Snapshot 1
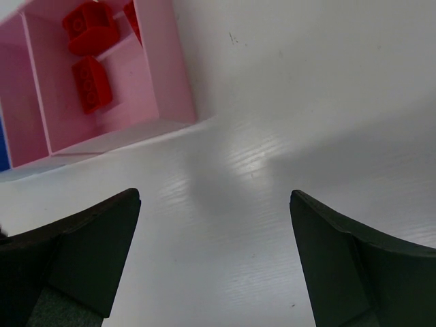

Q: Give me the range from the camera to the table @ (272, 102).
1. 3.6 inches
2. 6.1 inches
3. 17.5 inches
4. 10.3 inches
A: 4.
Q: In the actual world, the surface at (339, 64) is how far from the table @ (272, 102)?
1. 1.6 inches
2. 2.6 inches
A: 2.
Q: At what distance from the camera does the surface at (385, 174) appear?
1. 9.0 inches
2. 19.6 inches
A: 1.
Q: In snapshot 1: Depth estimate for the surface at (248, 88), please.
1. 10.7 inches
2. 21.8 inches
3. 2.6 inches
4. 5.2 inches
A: 1.
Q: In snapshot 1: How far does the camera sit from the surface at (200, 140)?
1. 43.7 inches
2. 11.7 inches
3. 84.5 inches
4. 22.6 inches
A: 2.
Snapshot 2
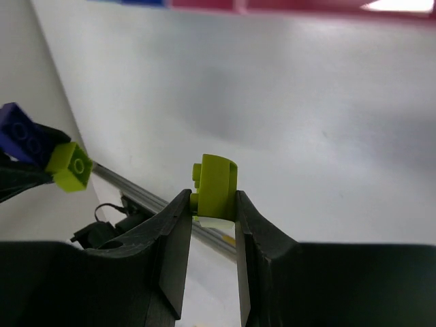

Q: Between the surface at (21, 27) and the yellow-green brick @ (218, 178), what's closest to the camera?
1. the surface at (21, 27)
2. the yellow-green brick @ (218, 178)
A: 2.
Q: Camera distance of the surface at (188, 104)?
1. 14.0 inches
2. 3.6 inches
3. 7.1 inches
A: 1.
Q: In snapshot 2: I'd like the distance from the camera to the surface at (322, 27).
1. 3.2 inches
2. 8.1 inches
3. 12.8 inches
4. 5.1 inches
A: 2.
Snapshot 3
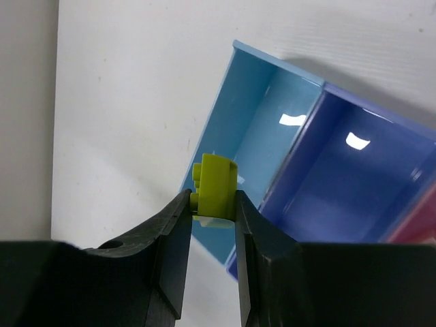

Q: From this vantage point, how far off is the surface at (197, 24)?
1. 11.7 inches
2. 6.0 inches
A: 1.
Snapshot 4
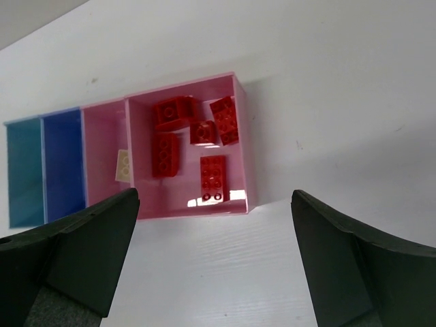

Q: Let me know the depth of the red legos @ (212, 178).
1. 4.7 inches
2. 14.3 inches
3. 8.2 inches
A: 2.
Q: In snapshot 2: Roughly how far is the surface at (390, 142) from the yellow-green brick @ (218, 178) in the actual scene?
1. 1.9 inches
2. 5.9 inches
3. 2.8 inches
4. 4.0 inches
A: 2.
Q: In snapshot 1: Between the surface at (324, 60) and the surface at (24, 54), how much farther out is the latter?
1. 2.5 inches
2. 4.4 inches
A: 2.
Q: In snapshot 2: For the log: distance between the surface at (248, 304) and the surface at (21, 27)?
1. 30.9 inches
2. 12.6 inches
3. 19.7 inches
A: 1.
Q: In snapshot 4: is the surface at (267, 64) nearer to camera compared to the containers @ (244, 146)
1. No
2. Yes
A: 1.
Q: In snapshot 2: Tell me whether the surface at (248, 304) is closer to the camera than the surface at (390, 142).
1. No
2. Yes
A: 2.
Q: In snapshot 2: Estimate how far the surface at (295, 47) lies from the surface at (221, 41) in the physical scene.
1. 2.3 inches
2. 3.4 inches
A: 2.
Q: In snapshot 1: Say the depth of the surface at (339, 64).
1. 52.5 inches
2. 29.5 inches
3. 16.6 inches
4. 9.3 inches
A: 4.
